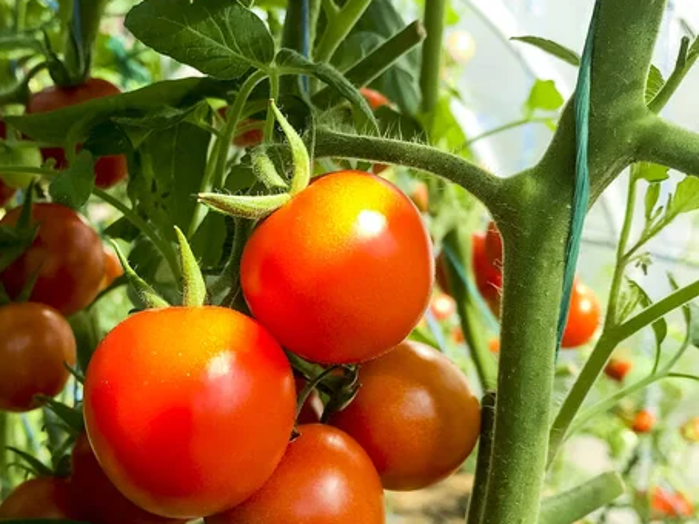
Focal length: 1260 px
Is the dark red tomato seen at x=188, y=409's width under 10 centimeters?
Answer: yes
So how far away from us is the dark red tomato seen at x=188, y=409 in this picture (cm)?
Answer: ~32.7 centimeters
